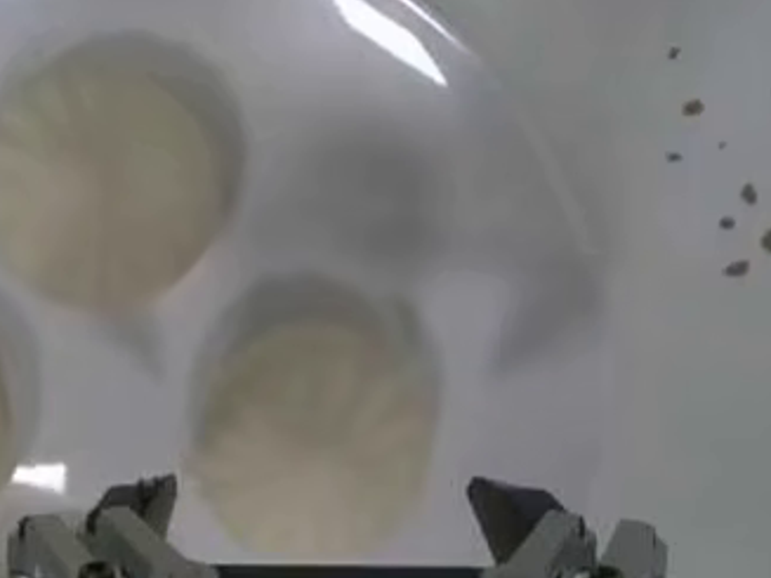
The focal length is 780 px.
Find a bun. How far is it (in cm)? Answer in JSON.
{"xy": [310, 414], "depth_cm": 27.3}
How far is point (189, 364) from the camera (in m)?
0.269
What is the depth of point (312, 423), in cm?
27.3
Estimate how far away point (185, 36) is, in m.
0.261
